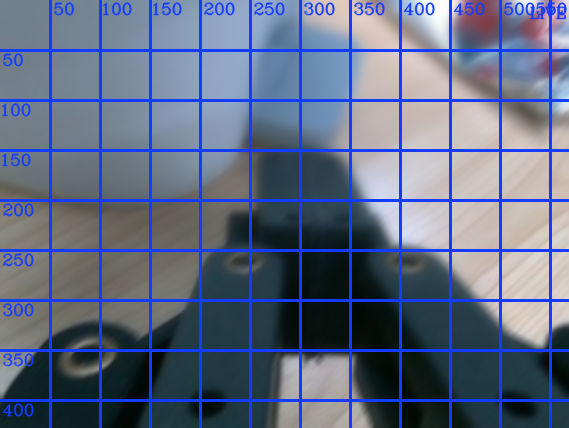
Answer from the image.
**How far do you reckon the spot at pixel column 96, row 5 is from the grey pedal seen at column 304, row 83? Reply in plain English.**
It comes to 10.5 cm.

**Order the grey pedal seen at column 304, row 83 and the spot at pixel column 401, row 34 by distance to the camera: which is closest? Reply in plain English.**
The closer one is the grey pedal seen at column 304, row 83.

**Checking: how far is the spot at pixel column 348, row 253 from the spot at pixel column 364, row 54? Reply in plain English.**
Close to 20.4 cm.

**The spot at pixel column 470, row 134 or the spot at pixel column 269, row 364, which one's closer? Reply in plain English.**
The spot at pixel column 269, row 364, I think.

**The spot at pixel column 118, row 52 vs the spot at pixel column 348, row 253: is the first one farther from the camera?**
Yes.

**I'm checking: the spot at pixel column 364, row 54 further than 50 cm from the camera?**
No.

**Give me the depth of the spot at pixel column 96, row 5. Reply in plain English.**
I'd say 10.8 cm.

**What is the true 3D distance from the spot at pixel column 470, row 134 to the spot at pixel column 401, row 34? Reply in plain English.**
About 8.2 cm apart.

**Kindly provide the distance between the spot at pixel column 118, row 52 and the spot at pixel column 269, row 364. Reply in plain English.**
Close to 9.6 cm.

